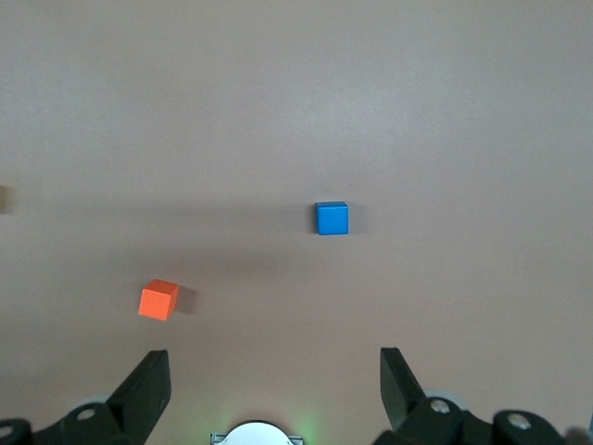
can u tell if the blue block near <332, 219> is left or right of gripper
right
The blue block near <332, 219>: still ahead of the fingertips after they advance 10 in in the direction they face? Return a boolean.
true
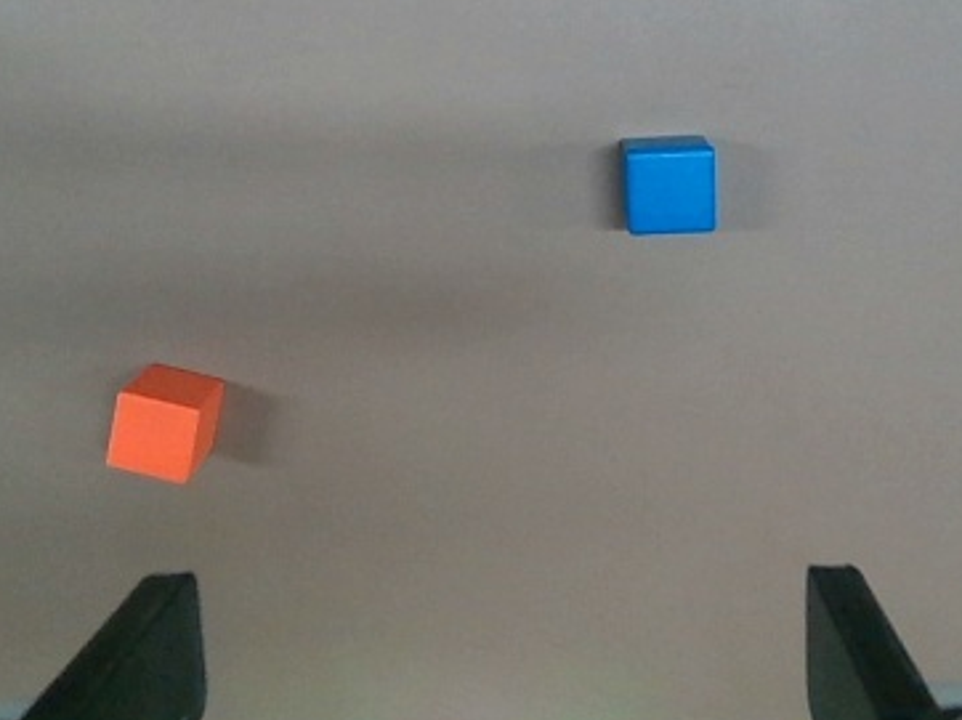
can u tell if the blue cube is left or right of gripper
right
The blue cube: still ahead of the fingertips after they advance 8 in in the direction they face? Return a boolean.
true
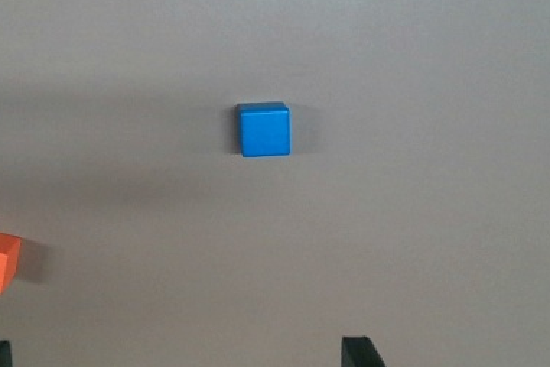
can u tell if the blue cube near <263, 127> is left or right of gripper
right
The blue cube near <263, 127>: still ahead of the fingertips after they advance 12 in in the direction they face? Return a boolean.
true
